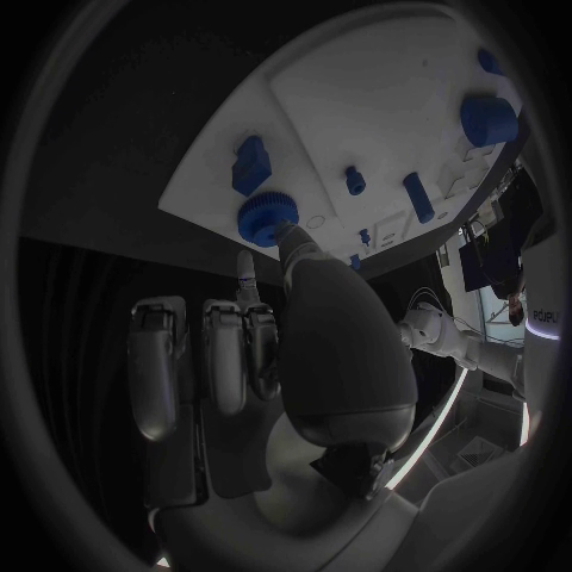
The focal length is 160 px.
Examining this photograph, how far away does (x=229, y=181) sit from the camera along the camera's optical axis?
110mm

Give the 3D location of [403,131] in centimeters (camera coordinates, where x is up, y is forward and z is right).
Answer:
(8.6, 7.2, 8.4)

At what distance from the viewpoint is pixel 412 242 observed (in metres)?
0.34

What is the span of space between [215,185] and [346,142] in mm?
98

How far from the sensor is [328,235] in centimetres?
22.5

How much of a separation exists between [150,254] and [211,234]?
0.277 ft

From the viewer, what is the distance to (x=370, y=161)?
3.83 inches

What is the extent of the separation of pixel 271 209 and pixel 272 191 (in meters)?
0.01

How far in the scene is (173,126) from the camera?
0.06 metres

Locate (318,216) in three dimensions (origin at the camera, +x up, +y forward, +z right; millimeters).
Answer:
(65, 178, 42)

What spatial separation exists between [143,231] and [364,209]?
231 mm

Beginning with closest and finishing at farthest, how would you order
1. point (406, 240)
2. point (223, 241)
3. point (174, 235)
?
point (174, 235) → point (223, 241) → point (406, 240)

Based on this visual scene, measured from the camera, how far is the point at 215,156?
0.09 m

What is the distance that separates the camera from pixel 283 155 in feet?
0.33

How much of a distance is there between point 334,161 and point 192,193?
0.360 ft

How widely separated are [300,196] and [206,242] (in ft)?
0.38

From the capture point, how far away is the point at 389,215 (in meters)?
0.20

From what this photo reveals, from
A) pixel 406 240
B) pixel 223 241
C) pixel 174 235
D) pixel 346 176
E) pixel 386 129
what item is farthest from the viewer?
pixel 406 240

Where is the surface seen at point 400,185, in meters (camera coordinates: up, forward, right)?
(0.081, 0.123, 0.119)

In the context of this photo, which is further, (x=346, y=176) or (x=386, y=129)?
(x=346, y=176)

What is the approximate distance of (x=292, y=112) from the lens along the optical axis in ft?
0.21

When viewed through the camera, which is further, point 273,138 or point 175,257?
point 175,257

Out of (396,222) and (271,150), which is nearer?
(271,150)
